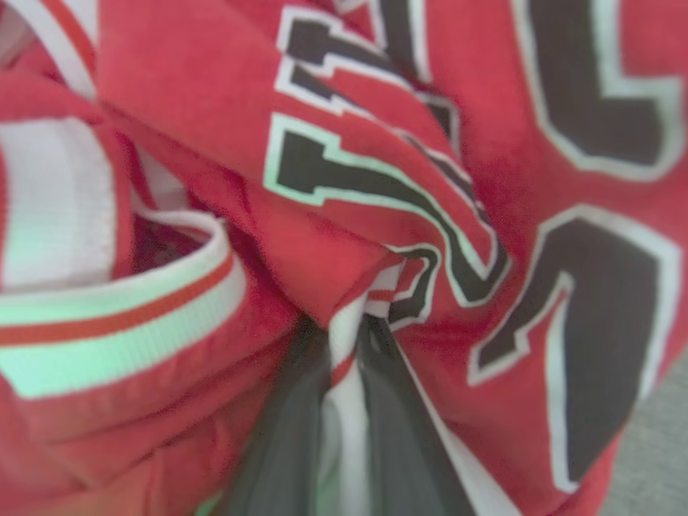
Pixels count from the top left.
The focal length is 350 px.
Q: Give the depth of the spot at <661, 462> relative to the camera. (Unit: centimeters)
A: 9.4 centimeters.
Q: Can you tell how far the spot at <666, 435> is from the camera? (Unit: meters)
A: 0.095 meters.
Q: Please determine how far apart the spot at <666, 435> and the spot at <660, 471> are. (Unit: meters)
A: 0.010 meters.
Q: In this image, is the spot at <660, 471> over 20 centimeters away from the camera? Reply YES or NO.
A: NO.
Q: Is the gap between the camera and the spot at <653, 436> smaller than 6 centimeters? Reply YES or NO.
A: NO.
